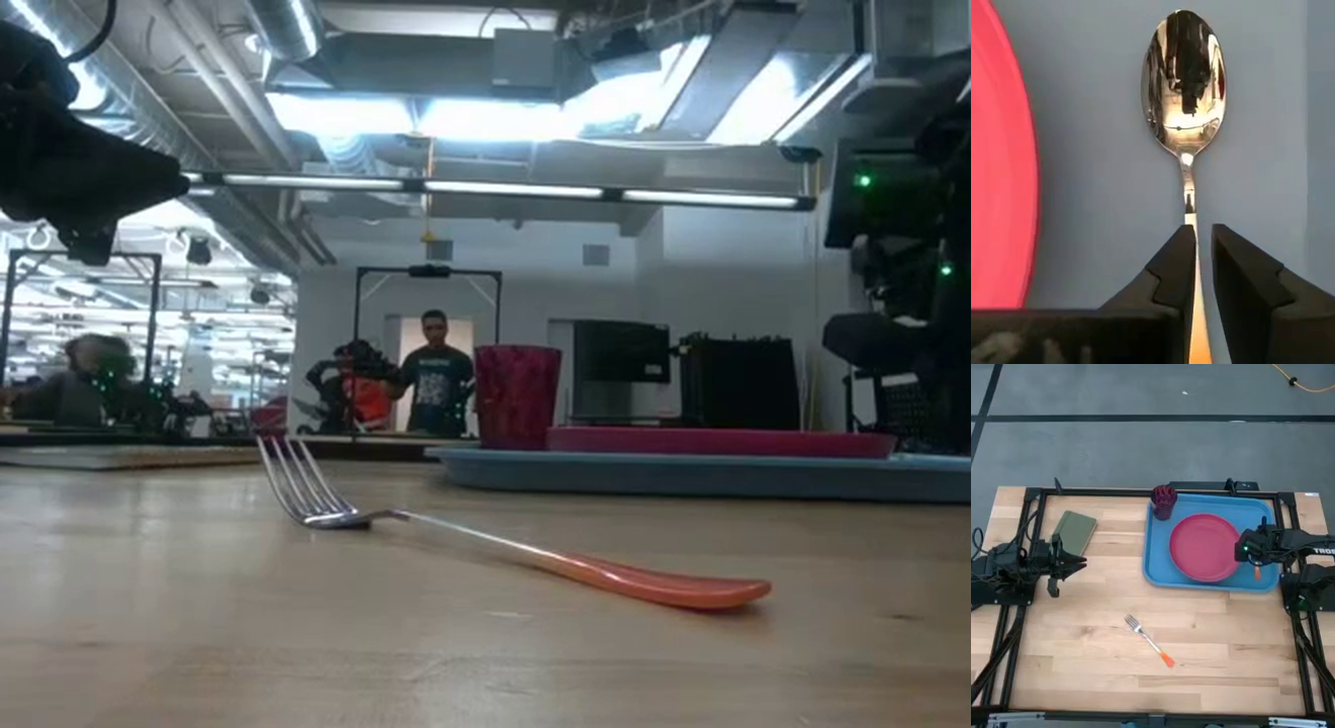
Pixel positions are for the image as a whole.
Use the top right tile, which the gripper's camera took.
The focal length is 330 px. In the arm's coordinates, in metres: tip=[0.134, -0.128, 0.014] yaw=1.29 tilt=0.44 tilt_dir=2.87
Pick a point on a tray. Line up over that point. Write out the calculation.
Tray: at (1278, 151)
Where the gripper would land: (1203, 231)
Offset right in the image ≈ 0.031 m
Offset up in the image ≈ 0.032 m
Image right, in the arm's axes = (cos(yaw), sin(yaw)) = (cos(1.29), sin(1.29)) = (0.277, 0.961)
Image up, in the arm's axes = (-sin(yaw), cos(yaw)) = (-0.961, 0.277)
Move = offset right · image right + offset up · image up = 0.031 · (0.277, 0.961) + 0.032 · (-0.961, 0.277) = (-0.022, 0.039) m
Target = tip + move = (0.134, -0.128) + (-0.022, 0.039) = (0.112, -0.089) m
Distance to move = √((-0.022)² + 0.039²) = 0.045 m
Lined up before moving (within 0.02 m)? 0.045 ≥ 0.02, so no
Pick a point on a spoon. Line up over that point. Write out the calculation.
Spoon: at (1184, 111)
Where the gripper would land: (1203, 231)
Offset right in the image ≈ -0.007 m
Offset up in the image ≈ 0.046 m
Image right, in the arm's axes = (cos(yaw), sin(yaw)) = (cos(1.29), sin(1.29)) = (0.277, 0.961)
Image up, in the arm's axes = (-sin(yaw), cos(yaw)) = (-0.961, 0.277)
Move = offset right · image right + offset up · image up = -0.007 · (0.277, 0.961) + 0.046 · (-0.961, 0.277) = (-0.046, 0.006) m
Target = tip + move = (0.134, -0.128) + (-0.046, 0.006) = (0.088, -0.122) m
Distance to move = √((-0.046)² + 0.006²) = 0.046 m
Lined up before moving (within 0.02 m)? 0.046 ≥ 0.02, so no
